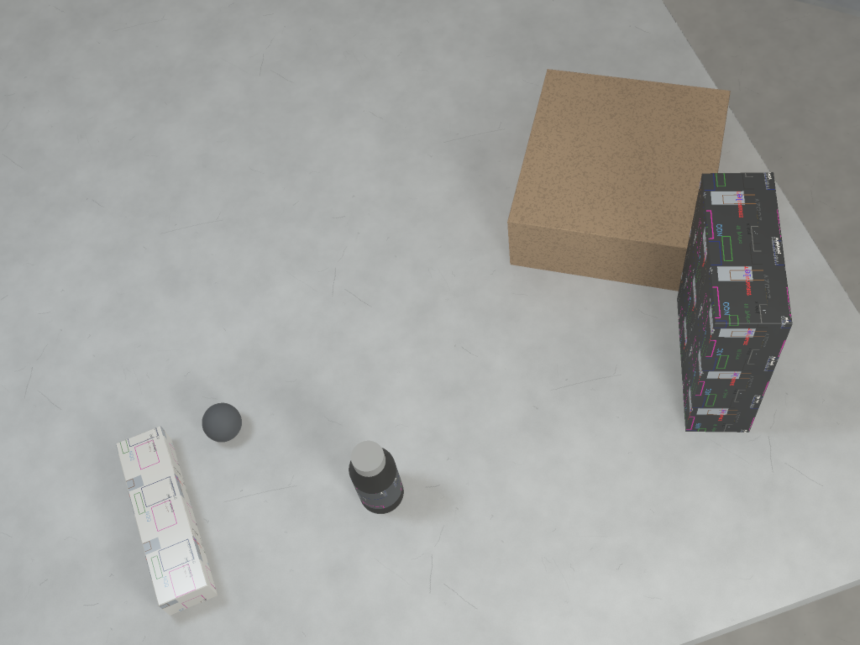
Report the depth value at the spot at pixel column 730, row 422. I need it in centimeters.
101.6 cm
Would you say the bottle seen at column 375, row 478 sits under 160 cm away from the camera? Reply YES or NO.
YES
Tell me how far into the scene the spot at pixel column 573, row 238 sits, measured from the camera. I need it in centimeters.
108.1 cm
